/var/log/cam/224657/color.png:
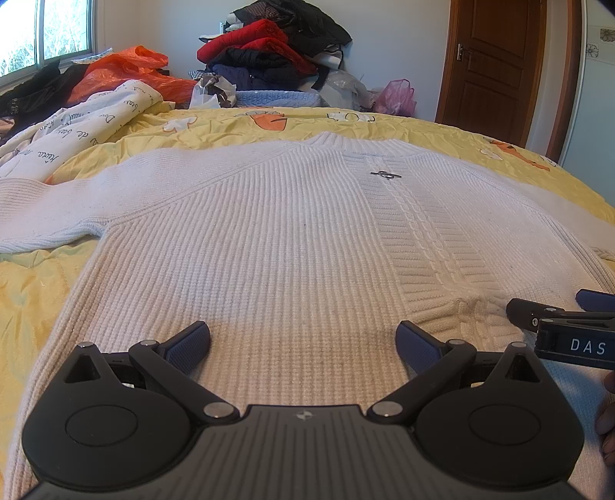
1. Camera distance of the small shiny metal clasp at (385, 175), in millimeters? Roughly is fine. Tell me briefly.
Estimated at 305 mm.
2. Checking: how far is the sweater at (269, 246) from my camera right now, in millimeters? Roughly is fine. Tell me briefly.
Around 193 mm.
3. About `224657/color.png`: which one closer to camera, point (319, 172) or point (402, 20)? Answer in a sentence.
Point (319, 172) is closer.
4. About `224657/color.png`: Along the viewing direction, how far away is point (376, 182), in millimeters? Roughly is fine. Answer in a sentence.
Its depth is about 289 mm.
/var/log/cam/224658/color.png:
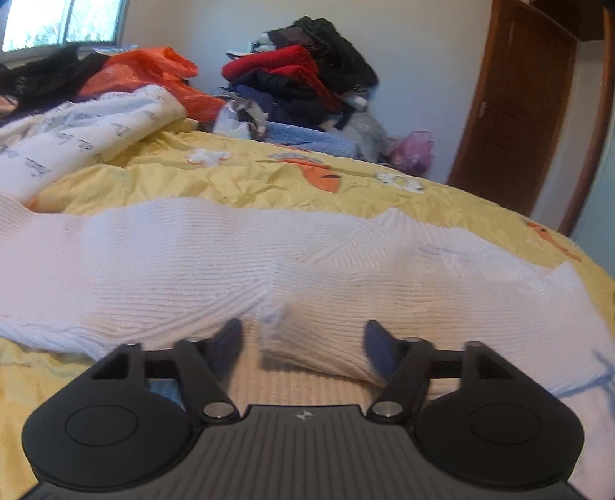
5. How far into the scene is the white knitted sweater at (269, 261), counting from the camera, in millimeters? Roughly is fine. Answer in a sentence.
The white knitted sweater at (269, 261) sits about 203 mm away.
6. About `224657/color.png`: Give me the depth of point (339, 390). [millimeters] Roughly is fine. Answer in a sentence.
I'd estimate 119 mm.
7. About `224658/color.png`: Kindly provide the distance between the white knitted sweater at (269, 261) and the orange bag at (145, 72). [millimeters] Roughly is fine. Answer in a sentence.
It comes to 734 mm.
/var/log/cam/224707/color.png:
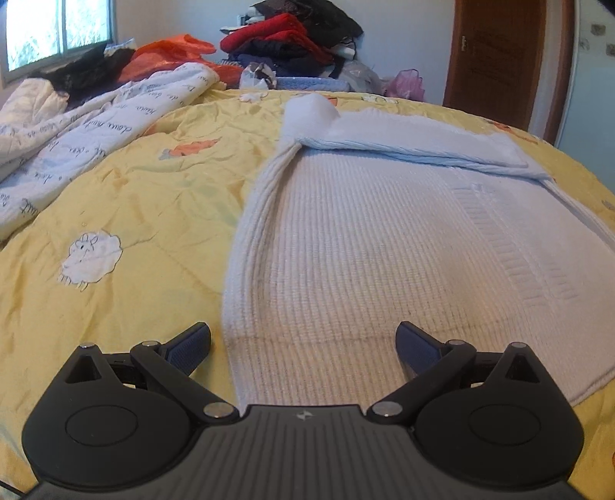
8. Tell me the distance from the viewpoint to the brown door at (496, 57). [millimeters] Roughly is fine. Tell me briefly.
Approximately 1539 mm.
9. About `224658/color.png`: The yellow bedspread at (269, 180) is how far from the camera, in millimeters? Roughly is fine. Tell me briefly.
About 348 mm.
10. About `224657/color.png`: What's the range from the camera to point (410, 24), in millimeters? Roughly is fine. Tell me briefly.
Approximately 1506 mm.
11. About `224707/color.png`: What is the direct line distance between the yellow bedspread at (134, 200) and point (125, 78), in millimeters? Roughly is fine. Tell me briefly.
approx 818 mm
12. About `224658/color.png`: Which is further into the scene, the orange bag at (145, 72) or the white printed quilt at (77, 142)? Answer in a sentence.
The orange bag lies farther out.
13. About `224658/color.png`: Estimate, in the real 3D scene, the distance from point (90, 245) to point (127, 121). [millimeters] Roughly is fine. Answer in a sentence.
It's about 251 mm.
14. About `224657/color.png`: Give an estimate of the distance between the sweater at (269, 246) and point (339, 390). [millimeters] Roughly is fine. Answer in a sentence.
The distance is about 107 mm.
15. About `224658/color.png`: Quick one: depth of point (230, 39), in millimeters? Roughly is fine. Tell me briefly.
1739 mm.
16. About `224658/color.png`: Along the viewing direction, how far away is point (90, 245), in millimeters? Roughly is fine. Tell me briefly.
176 mm.
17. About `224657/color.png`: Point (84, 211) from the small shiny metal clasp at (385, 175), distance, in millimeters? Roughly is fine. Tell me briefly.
roughly 318 mm
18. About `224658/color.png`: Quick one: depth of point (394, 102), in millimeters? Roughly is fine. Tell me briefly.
1843 mm from the camera.
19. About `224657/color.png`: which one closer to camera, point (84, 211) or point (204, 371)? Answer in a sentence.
Point (204, 371) is in front.
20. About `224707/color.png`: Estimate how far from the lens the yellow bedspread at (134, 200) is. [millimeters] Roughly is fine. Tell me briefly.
Maybe 246 mm.
